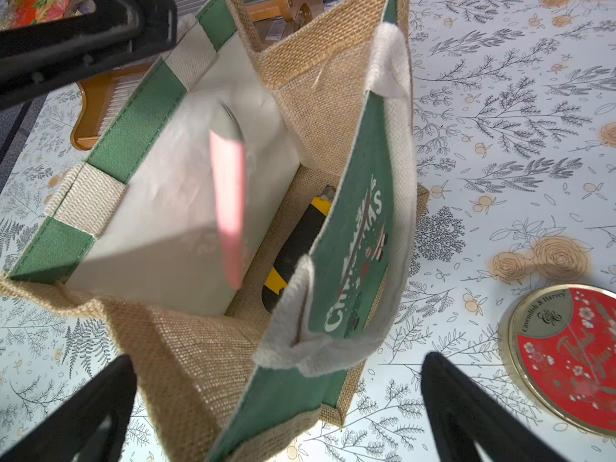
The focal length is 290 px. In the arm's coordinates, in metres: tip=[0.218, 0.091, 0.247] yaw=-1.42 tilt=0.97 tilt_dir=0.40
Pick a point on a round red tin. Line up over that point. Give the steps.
Round red tin: pixel (593, 358)
Spot straight below the gripper: (276, 370)
Error right in the picture ~ 0.180 m
Error up in the picture ~ 0.005 m
Picture right, in the arm's axes = (cos(yaw), sin(yaw)) = (cos(-1.42), sin(-1.42)) = (0.150, -0.989)
Picture up, in the arm's axes = (-sin(yaw), cos(yaw)) = (0.989, 0.150)
Move = error right * picture right + error up * picture up = 0.180 * (0.150, -0.989) + 0.005 * (0.989, 0.150) = (0.032, -0.177) m
New position = tip + move = (0.218, 0.091) + (0.032, -0.177) = (0.250, -0.086) m
Distance to move = sqrt(0.032**2 + (-0.177)**2) = 0.180 m
Lined up to begin with (within 0.02 m)? 0.180 >= 0.02, so no
